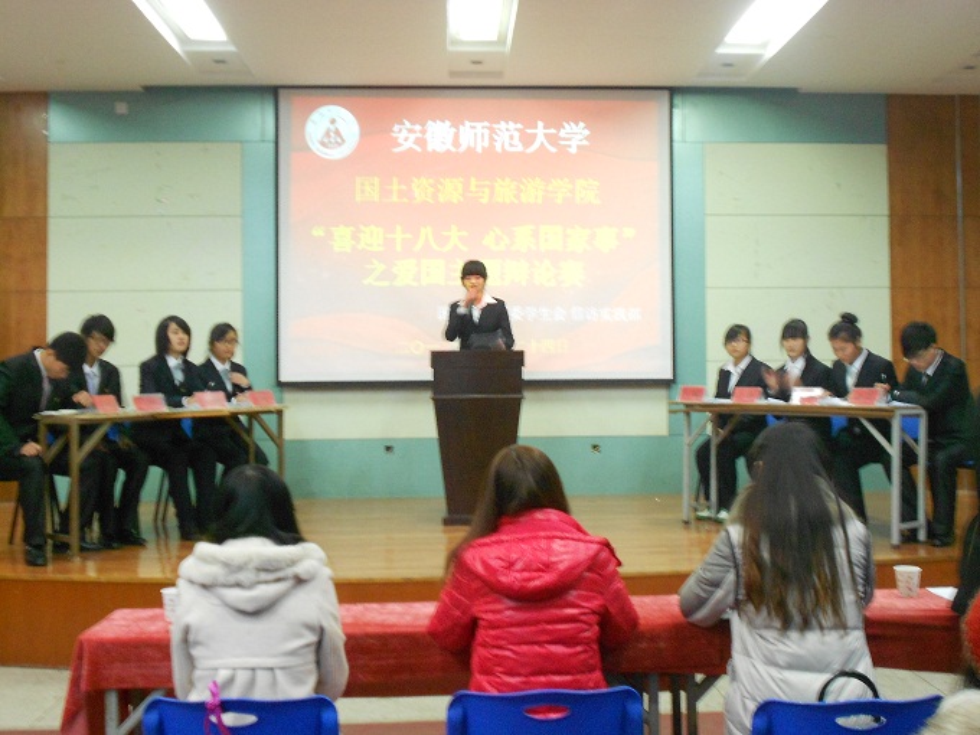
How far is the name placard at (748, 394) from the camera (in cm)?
745.0
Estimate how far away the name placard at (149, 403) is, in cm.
705.0
